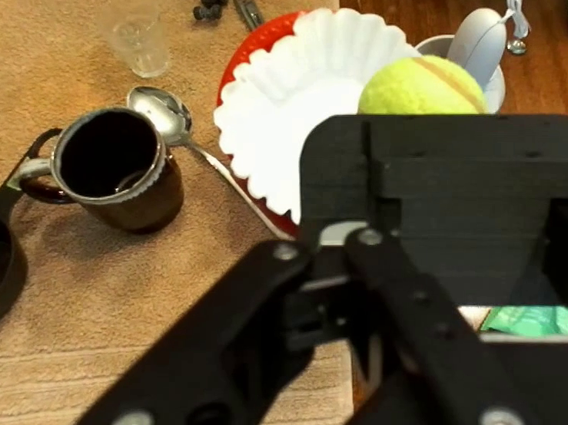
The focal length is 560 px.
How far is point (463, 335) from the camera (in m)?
0.09
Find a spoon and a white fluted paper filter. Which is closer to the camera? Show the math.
Spoon: at (154, 101), depth ≈ 48.2 cm
White fluted paper filter: at (300, 82), depth ≈ 42.0 cm
Compare the depths: 42.0 < 48.2
Answer: white fluted paper filter
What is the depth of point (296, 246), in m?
0.12
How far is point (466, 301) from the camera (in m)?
0.15
